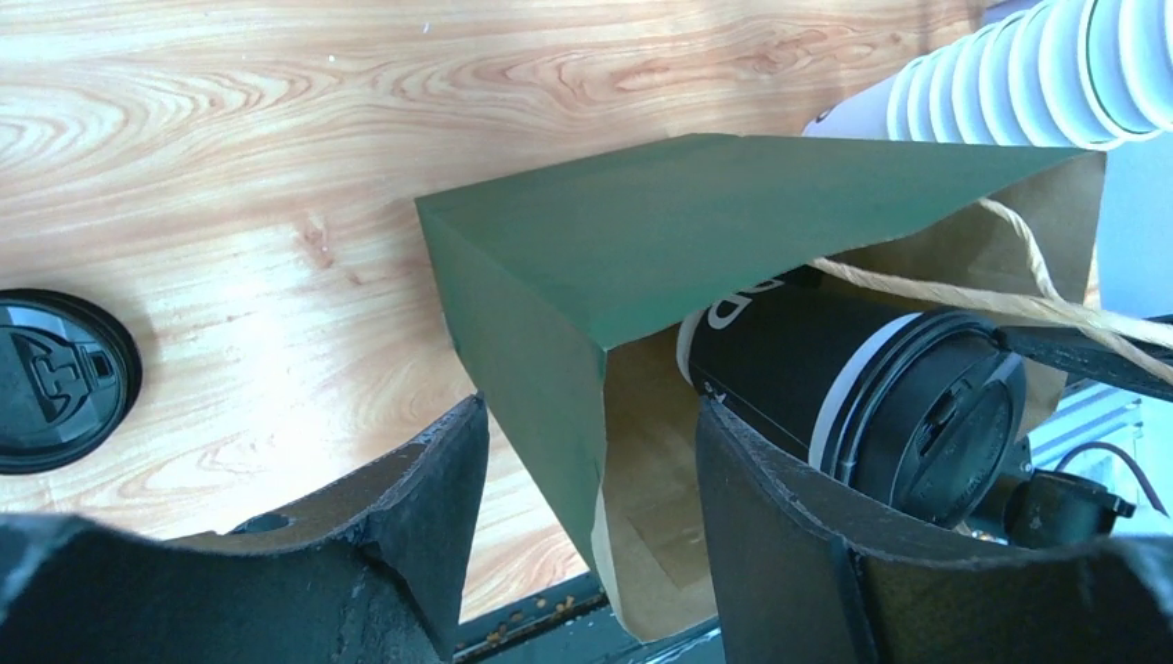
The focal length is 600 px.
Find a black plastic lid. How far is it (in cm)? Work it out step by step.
Location: (71, 363)
Edge pixels: (71, 296), (71, 461)
Size in the image = 461 − 296 = 165 px
Actual size ≈ 8.7 cm
Distance = focal length × actual size ÷ size in the image = 600 × 8.7 ÷ 165 = 31.6 cm
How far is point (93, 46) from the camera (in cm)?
33.1
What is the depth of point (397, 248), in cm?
39.9
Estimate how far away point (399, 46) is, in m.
0.389
